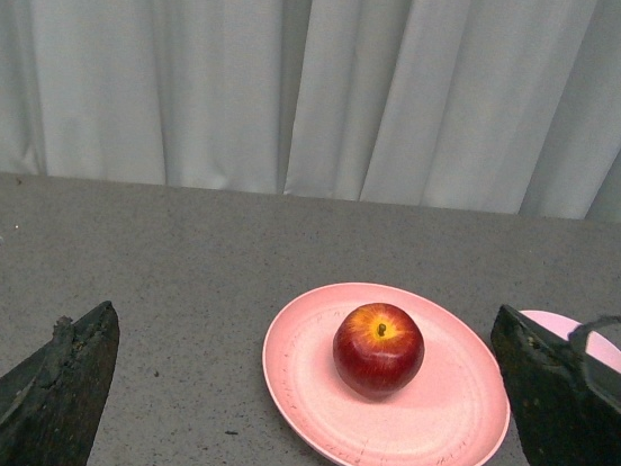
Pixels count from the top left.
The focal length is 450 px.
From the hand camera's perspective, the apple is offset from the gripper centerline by 8.0 inches down.
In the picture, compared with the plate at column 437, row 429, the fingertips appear higher.
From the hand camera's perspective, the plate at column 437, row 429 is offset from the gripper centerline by 10.8 inches down.
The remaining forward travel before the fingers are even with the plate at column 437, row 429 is 6.9 inches.
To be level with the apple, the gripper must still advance 8.2 inches.
